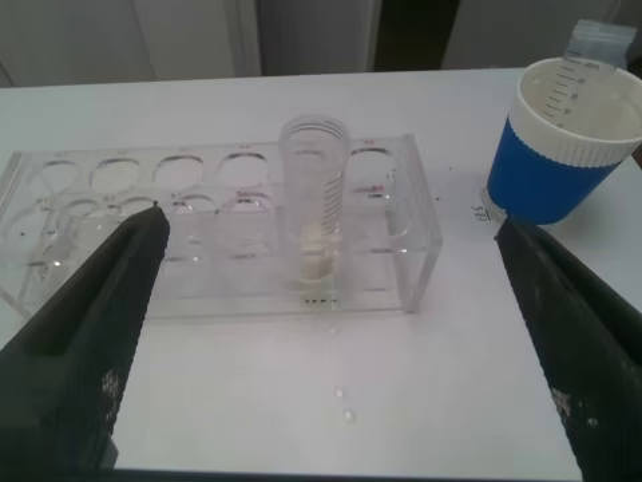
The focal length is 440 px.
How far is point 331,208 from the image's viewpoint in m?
0.21

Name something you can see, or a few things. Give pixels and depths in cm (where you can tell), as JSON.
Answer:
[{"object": "clear rack", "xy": [206, 248]}, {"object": "paper cup", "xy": [567, 141], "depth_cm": 24.0}]

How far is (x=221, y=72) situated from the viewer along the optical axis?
2.969 ft

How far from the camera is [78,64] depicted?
3.649 ft

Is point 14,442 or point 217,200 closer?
point 14,442

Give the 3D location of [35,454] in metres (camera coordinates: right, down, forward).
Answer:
(-0.043, 0.032, 0.062)

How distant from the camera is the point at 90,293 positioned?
0.09m

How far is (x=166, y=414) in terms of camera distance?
0.745ft

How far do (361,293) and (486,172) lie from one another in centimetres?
15.0

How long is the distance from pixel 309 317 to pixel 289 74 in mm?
1035

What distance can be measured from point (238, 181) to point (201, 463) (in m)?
0.15

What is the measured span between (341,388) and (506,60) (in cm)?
141.8

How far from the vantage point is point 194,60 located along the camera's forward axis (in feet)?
3.14

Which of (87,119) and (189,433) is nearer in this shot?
(189,433)

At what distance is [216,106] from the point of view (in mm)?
373

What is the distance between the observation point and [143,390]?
233 millimetres

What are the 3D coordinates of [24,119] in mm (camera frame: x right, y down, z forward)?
(-254, -104, 357)

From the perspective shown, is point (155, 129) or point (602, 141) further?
point (155, 129)
